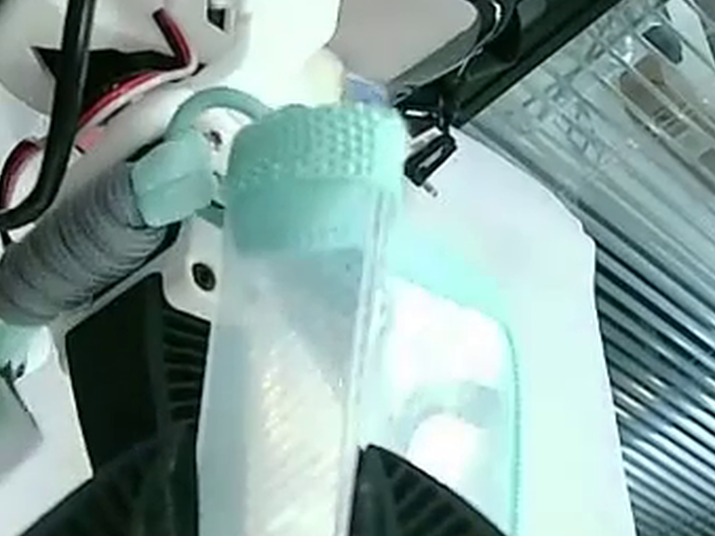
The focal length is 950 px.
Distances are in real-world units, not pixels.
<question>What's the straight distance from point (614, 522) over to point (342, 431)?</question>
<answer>60.0 centimeters.</answer>
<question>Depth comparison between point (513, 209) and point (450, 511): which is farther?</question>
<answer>Point (513, 209).</answer>
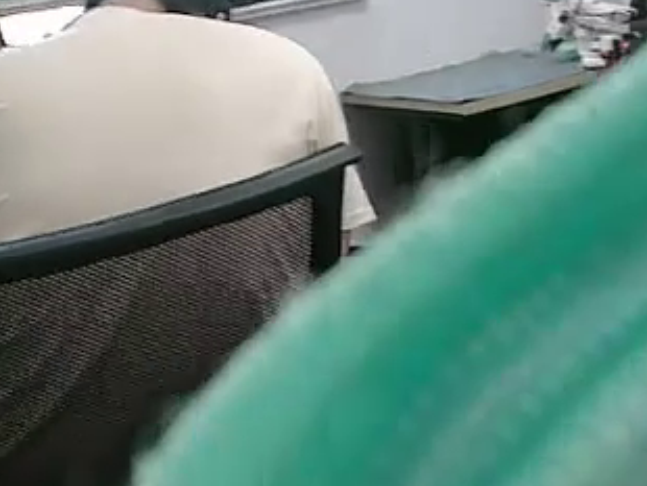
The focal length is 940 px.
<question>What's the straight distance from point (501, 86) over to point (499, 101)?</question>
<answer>7.5 centimeters.</answer>
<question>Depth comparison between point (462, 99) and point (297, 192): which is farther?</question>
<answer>Point (462, 99).</answer>
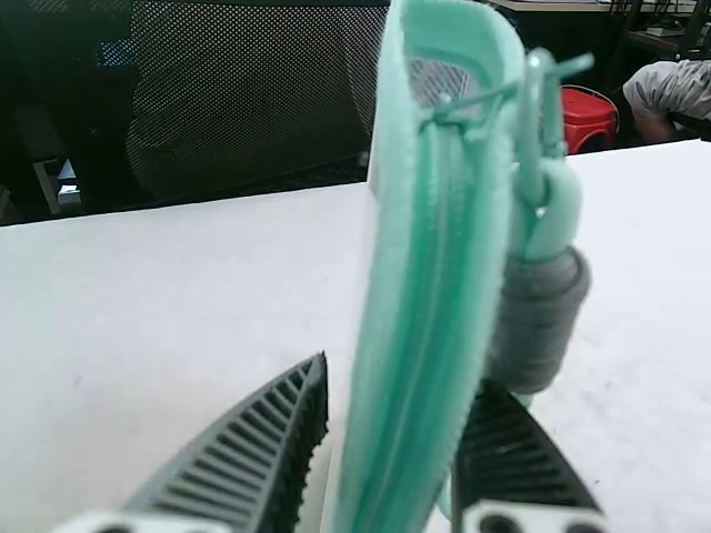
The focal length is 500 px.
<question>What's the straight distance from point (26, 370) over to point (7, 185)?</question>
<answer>125.1 centimeters.</answer>
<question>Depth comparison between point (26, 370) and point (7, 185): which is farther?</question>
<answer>Point (7, 185).</answer>
